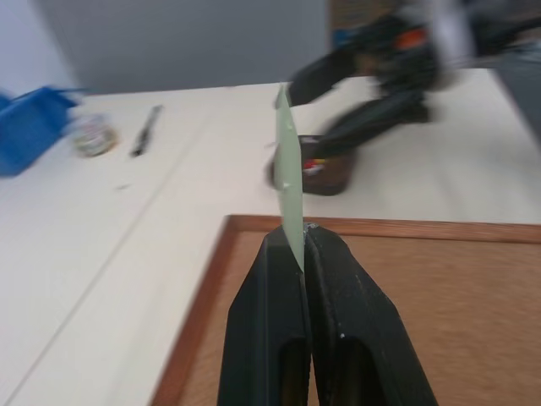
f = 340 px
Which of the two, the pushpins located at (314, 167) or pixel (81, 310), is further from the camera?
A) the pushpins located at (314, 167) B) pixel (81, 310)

A

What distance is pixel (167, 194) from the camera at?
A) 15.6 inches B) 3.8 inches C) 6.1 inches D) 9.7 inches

A

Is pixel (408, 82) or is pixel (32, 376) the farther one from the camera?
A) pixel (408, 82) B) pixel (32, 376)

B

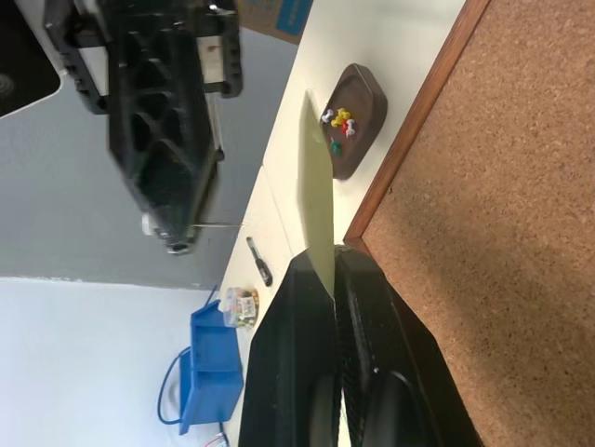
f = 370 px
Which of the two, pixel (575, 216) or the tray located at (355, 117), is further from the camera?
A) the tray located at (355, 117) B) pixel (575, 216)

A

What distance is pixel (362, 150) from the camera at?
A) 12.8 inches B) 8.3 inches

A

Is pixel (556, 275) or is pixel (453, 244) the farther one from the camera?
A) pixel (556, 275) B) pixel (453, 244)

B

